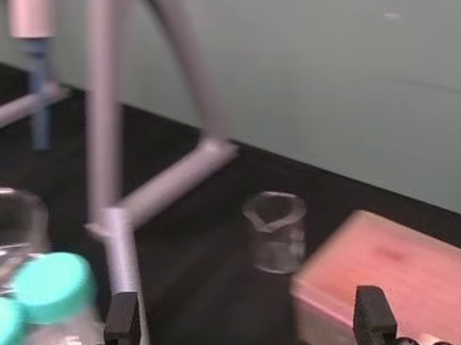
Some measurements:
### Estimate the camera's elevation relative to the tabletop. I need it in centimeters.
30.3 cm

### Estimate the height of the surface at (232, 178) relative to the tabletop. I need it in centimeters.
0.0 cm

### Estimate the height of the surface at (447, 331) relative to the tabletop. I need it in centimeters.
5.1 cm

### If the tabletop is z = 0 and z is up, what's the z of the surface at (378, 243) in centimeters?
5.3 cm

